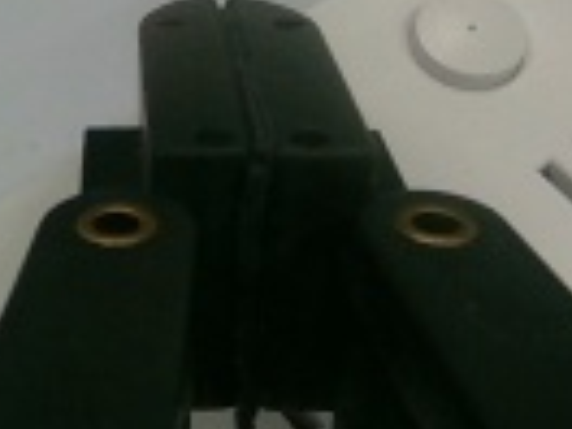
(1) Is the spot at (405, 314) more distant from the camera than 10 centimetres? Yes or no?
Solution: No.
(2) Could you estimate how far the spot at (448, 422) is from the camera in cm? Roughly is fine. Write numbers in words.
Solution: Seven centimetres.
(3) How far does the spot at (457, 218) lie from the point of view of this shot in cm? Roughly is fine. Write numbers in words.
Solution: Eight centimetres.
(4) How far back from the lens is the spot at (387, 335) in cm? Roughly is fine. Write numbers in words.
Solution: Seven centimetres.
